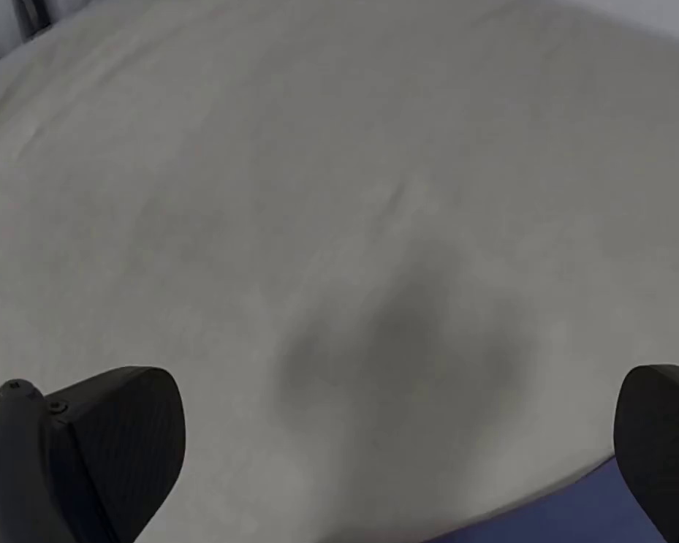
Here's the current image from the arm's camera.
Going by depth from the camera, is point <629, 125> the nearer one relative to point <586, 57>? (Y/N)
Y
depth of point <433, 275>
322 mm
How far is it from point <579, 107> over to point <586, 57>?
177 mm
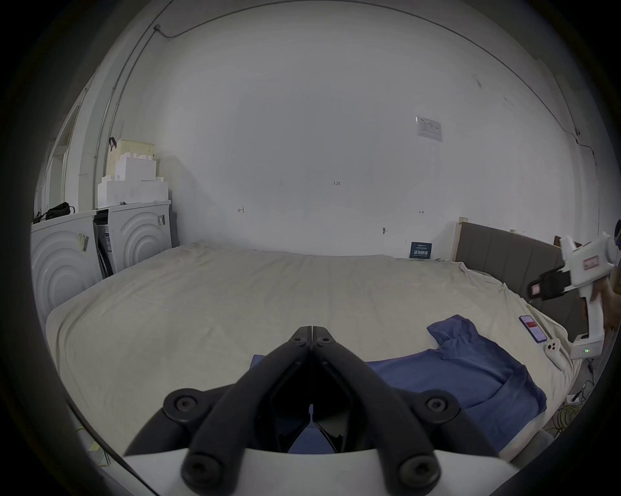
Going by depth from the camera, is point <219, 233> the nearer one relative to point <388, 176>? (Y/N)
N
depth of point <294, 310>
524 mm
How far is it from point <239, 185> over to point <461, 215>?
1646 mm
